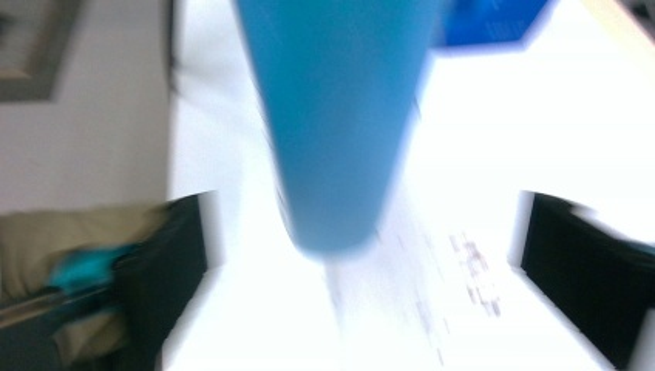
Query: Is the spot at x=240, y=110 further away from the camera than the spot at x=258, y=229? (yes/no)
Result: yes
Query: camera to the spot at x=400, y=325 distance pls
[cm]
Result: 24.5 cm
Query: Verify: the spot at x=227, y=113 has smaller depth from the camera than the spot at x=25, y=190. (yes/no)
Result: yes
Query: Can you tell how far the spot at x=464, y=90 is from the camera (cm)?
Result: 36.9 cm
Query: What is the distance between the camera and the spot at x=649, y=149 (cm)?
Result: 33.9 cm
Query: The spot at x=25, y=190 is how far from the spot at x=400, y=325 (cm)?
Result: 123.9 cm
